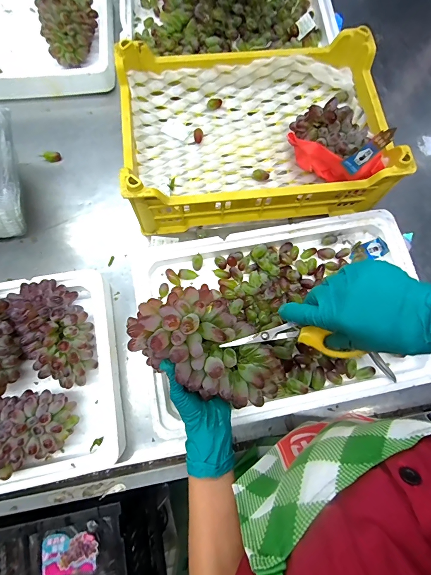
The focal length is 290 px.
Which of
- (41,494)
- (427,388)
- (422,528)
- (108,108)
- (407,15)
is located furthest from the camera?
(407,15)

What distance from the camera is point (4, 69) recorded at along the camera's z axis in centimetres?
65.6

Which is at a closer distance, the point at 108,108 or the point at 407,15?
the point at 108,108

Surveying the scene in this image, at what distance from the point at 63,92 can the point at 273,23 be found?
0.519 metres

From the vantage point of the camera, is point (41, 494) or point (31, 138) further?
point (31, 138)

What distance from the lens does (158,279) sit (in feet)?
1.713

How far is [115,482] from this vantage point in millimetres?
439

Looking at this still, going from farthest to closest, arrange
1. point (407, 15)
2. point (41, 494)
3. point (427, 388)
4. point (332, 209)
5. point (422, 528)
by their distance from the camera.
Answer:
point (407, 15) > point (332, 209) > point (427, 388) > point (41, 494) > point (422, 528)

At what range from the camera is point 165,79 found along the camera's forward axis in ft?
1.886

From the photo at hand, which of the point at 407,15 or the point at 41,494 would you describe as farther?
the point at 407,15

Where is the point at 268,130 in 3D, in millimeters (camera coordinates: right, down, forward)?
(106, -314, 590)

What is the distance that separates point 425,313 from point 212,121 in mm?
533

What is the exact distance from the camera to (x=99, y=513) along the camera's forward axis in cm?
42.3

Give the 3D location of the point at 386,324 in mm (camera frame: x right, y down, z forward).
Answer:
(132, 29, 228)

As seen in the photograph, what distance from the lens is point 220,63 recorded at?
567 mm

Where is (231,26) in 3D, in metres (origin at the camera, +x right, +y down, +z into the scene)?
(0.037, -0.608, 0.687)

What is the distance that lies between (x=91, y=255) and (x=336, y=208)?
48.8 centimetres

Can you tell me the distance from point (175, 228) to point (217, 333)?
0.308 m

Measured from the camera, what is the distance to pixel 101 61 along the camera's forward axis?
63.6 centimetres

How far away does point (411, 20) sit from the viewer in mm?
782

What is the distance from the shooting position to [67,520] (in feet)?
1.406

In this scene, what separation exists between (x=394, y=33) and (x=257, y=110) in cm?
47.5

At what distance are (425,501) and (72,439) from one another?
1.501 feet
